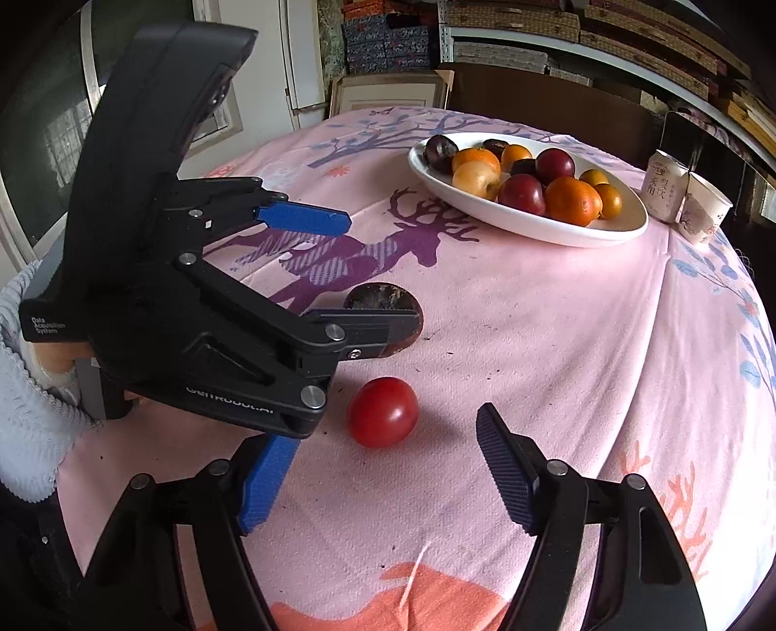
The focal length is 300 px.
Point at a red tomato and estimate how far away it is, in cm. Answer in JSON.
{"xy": [381, 417], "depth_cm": 11.3}
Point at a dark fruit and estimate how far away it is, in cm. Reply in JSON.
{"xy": [440, 150], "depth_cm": 25.7}
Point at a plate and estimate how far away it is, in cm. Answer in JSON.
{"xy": [602, 233], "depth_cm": 16.4}
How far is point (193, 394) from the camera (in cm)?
6.6
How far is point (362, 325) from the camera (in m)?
0.112
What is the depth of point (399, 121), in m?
0.486
